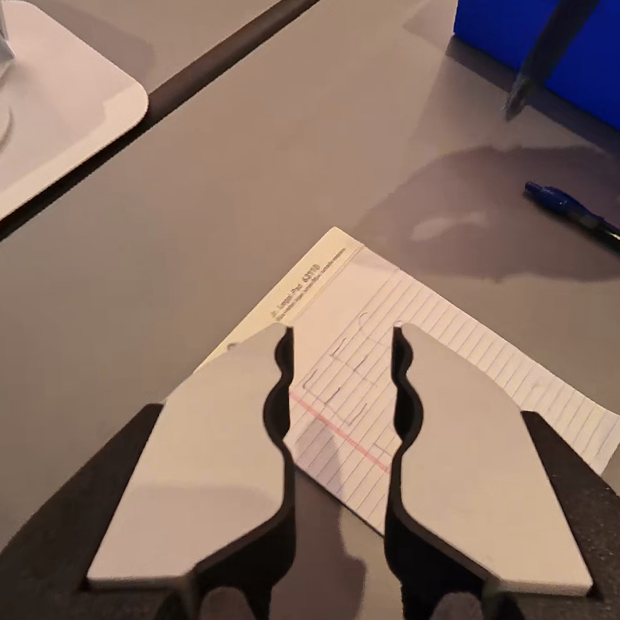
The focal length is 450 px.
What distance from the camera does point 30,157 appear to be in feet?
1.04

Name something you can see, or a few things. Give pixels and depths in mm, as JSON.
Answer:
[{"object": "counter", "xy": [99, 343], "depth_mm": 259}]

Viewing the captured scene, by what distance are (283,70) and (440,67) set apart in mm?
119

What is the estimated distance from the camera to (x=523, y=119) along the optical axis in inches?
13.05

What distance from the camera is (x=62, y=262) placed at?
11.20 inches

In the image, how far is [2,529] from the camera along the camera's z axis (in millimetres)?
217

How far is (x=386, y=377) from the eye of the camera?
0.803 feet

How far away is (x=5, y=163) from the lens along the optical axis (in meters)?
0.31

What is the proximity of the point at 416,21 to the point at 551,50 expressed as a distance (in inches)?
10.58

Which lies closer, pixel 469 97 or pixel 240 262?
pixel 240 262

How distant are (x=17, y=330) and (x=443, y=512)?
268 mm

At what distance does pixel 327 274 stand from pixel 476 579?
225 mm

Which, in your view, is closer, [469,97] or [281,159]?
[281,159]

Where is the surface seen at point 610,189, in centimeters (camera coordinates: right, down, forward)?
(20.6, -8.0, 30.1)

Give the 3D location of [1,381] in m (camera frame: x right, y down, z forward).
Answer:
(-0.161, 0.040, 0.251)

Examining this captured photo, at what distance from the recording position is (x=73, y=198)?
0.30 m

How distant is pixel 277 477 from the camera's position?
7.6 cm
